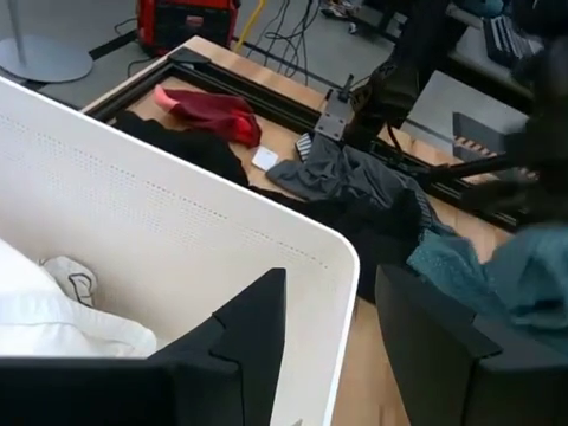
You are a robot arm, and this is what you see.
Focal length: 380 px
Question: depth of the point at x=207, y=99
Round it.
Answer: The distance from the camera to the point at x=207, y=99 is 0.63 m.

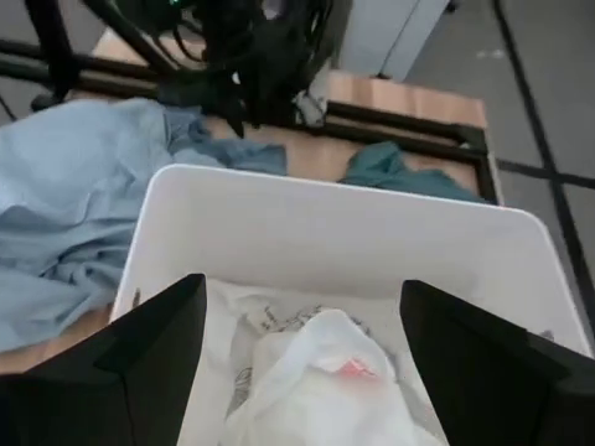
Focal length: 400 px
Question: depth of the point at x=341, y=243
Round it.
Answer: The distance from the camera to the point at x=341, y=243 is 0.44 m.

